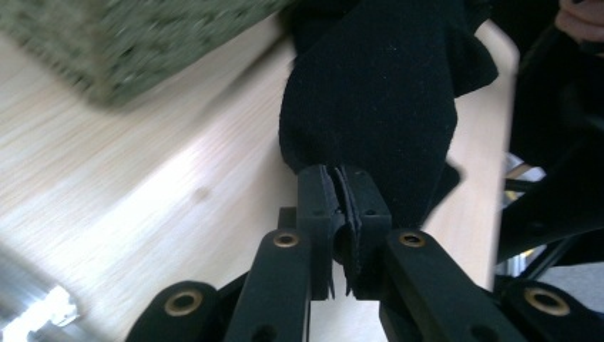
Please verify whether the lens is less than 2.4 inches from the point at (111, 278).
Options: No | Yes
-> No
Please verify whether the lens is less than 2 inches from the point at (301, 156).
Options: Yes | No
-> No
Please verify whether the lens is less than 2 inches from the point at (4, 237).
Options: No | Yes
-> No
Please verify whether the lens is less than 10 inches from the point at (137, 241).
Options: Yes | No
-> Yes
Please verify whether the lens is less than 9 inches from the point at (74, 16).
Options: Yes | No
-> Yes
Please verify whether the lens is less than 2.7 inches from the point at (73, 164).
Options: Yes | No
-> No
